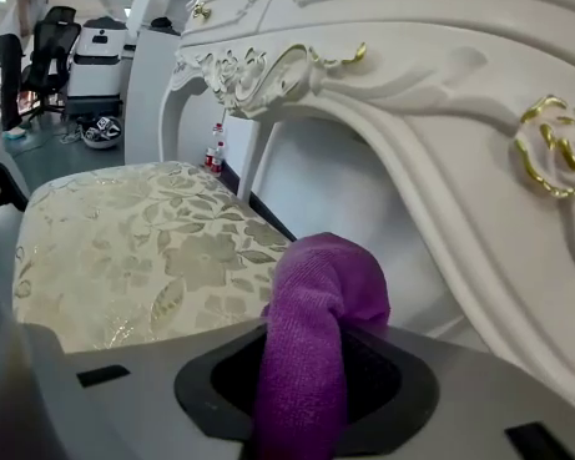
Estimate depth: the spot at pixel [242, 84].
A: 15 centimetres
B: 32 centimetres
A
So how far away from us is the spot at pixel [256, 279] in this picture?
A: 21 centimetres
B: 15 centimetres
B
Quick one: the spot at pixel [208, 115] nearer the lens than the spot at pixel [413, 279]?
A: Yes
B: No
B
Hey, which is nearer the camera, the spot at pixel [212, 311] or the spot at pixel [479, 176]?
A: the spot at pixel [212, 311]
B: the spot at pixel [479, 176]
B
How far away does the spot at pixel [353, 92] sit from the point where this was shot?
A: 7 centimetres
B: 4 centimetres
A
